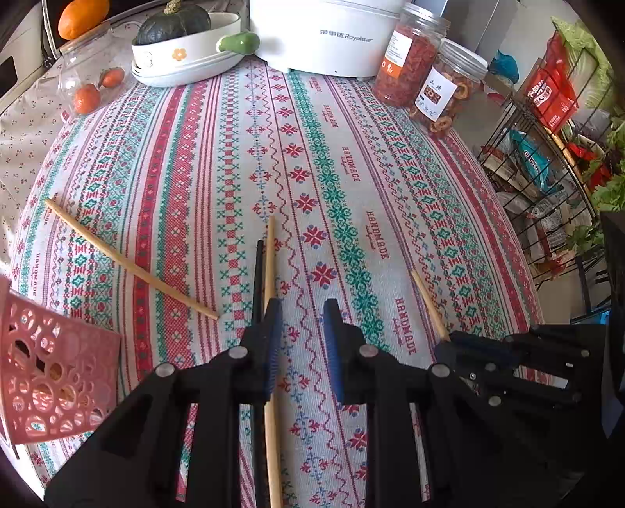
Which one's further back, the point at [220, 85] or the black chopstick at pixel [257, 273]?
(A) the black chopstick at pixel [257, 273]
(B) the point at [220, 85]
B
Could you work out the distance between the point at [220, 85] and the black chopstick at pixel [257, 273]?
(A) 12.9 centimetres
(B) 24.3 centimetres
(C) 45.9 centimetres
B
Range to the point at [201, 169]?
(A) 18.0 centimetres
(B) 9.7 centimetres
A
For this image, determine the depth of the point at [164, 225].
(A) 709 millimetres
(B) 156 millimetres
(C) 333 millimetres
B
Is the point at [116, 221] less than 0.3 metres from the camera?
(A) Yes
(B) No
A
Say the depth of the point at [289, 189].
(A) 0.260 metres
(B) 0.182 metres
B
